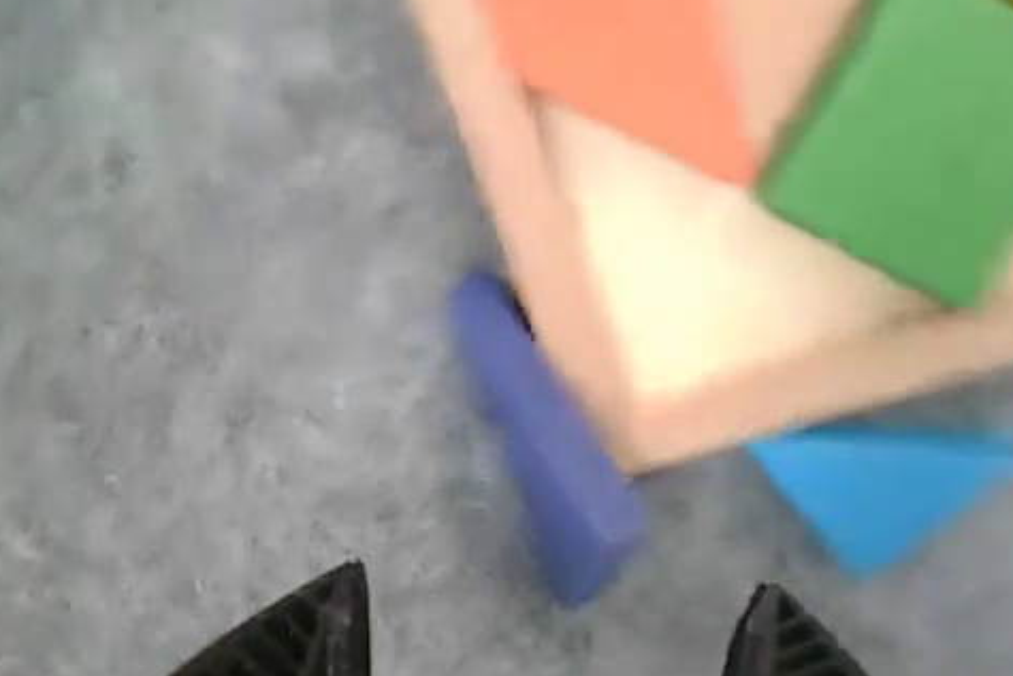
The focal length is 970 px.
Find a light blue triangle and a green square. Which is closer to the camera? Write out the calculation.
Light blue triangle: pixel (875, 487), depth ≈ 16.3 cm
Green square: pixel (954, 111), depth ≈ 13.0 cm
Compare the depths: 13.0 < 16.3
Answer: green square
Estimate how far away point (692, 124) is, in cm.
13.5
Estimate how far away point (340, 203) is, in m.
0.15
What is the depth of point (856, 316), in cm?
15.6
